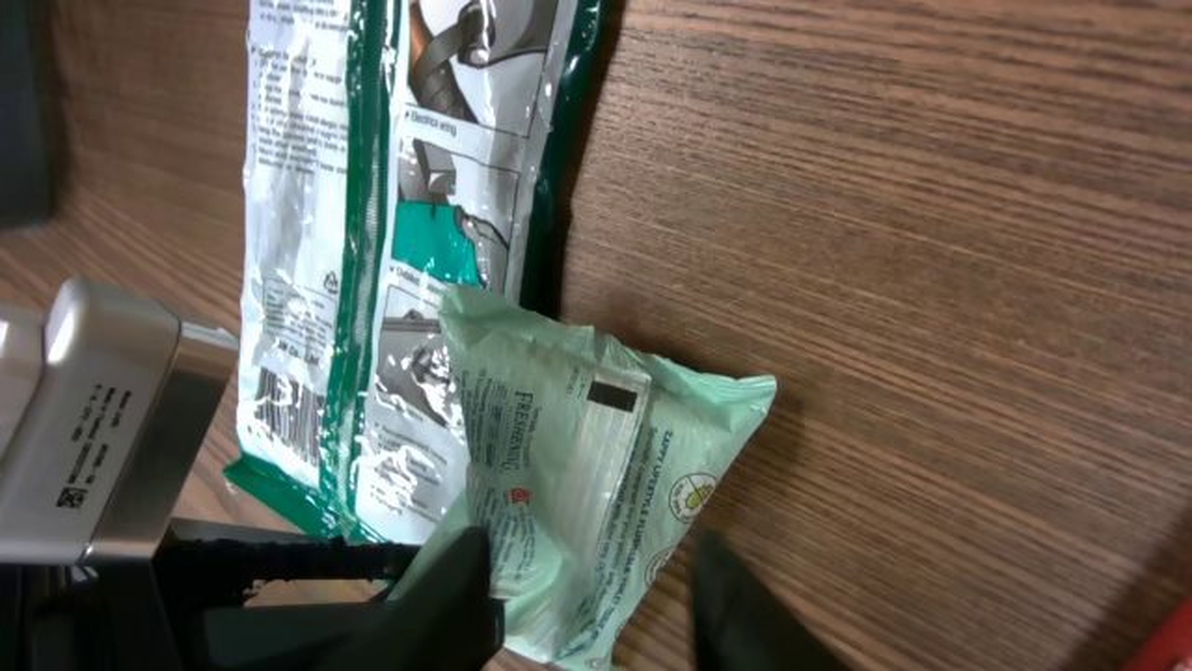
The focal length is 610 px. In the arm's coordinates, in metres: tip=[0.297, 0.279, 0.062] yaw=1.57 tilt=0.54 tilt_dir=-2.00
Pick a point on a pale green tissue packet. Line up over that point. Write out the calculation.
Pale green tissue packet: at (609, 431)
Going straight down, the gripper lands at: (686, 458)
Offset right in the image ≈ -0.015 m
Offset up in the image ≈ 0.006 m
Image right, in the arm's axes = (cos(yaw), sin(yaw)) = (cos(1.57), sin(1.57)) = (0.001, 1.000)
Image up, in the arm's axes = (-sin(yaw), cos(yaw)) = (-1.000, 0.001)
Move = offset right * image right + offset up * image up = -0.015 * (0.001, 1.000) + 0.006 * (-1.000, 0.001) = (-0.006, -0.015) m
Target = tip + move = (0.297, 0.279) + (-0.006, -0.015) = (0.291, 0.264) m
Distance to move = sqrt((-0.006)^2 + (-0.015)^2) = 0.016 m
Lined up to begin with (within 0.02 m)? 0.016 < 0.02, so yes
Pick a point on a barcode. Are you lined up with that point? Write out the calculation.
Barcode: at (291, 403)
Going straight down, the gripper lands at: (686, 458)
Offset right in the image ≈ -0.167 m
Offset up in the image ≈ -0.021 m (as if seen from straight overhead; perspective puts the point's pixel above the landing spot)
Image right, in the arm's axes = (cos(yaw), sin(yaw)) = (cos(1.57), sin(1.57)) = (0.001, 1.000)
Image up, in the arm's axes = (-sin(yaw), cos(yaw)) = (-1.000, 0.001)
Move = offset right * image right + offset up * image up = -0.167 * (0.001, 1.000) + (-0.021) * (-1.000, 0.001) = (0.021, -0.167) m
Target = tip + move = (0.297, 0.279) + (0.021, -0.167) = (0.318, 0.112) m
Distance to move = sqrt(0.021^2 + (-0.167)^2) = 0.168 m
Lined up (within 0.02 m)? 0.168 >= 0.02, so no
